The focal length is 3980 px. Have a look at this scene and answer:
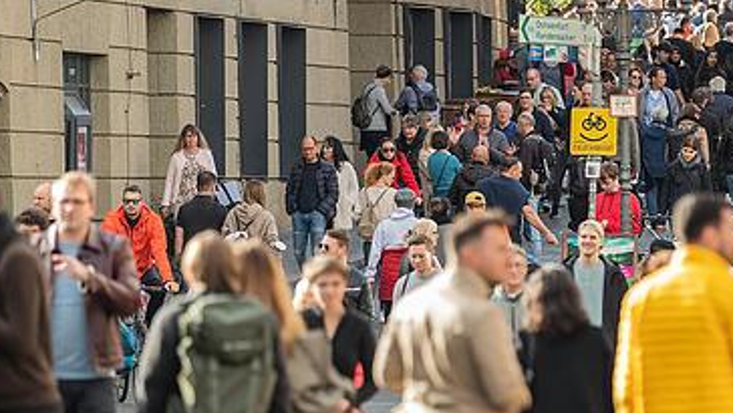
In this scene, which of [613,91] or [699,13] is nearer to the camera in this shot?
[613,91]

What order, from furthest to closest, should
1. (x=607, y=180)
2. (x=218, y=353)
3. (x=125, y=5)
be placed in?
(x=125, y=5) > (x=607, y=180) > (x=218, y=353)

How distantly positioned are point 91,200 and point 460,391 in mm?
3324

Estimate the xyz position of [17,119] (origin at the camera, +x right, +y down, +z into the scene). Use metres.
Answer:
(-3.46, -0.86, 39.58)

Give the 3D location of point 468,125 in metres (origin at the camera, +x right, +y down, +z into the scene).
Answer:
(1.06, -0.84, 41.35)

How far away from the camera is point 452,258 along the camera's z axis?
1345cm

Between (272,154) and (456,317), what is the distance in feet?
116

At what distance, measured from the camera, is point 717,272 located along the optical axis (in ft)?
42.8

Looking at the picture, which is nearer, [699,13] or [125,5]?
[125,5]

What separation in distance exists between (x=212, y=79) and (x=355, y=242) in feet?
15.5

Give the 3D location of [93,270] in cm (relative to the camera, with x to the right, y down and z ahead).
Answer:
(-111, 26, 1627)

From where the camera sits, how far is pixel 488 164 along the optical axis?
1511 inches

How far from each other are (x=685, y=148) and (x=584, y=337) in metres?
25.5

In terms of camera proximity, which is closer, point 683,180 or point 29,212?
point 29,212

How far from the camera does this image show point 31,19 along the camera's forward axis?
3991 cm

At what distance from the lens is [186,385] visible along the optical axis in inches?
545

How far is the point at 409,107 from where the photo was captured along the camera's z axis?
4666 cm

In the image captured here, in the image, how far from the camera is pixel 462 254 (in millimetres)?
13394

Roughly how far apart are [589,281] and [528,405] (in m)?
8.45

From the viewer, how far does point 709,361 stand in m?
13.0

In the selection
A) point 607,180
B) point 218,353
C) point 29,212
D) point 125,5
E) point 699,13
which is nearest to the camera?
point 218,353

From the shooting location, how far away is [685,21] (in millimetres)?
60062

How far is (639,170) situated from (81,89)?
6019 mm
